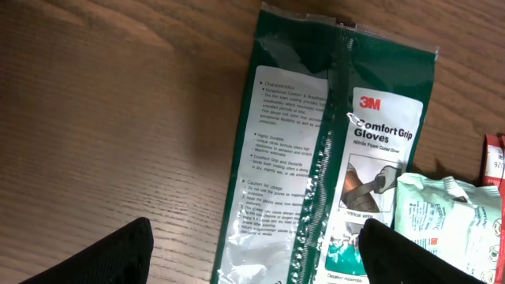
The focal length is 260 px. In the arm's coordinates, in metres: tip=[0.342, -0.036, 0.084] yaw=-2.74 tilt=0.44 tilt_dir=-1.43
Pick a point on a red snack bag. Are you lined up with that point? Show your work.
Red snack bag: pixel (493, 177)
Going straight down, the gripper lands at: (237, 187)
Offset right in the picture ~ 0.204 m
Offset up in the picture ~ 0.004 m
Picture right, in the arm's axes = (cos(yaw), sin(yaw)) = (cos(-2.74), sin(-2.74)) = (-0.920, -0.391)
Picture up, in the arm's axes = (-sin(yaw), cos(yaw)) = (0.391, -0.920)
Move = offset right * picture right + offset up * picture up = 0.204 * (-0.920, -0.391) + 0.004 * (0.391, -0.920) = (-0.186, -0.083) m
New position = tip + move = (0.342, -0.036) + (-0.186, -0.083) = (0.156, -0.119) m
Length of the move = sqrt((-0.186)**2 + (-0.083)**2) = 0.204 m
Lined up (within 0.02 m)? 0.204 >= 0.02, so no
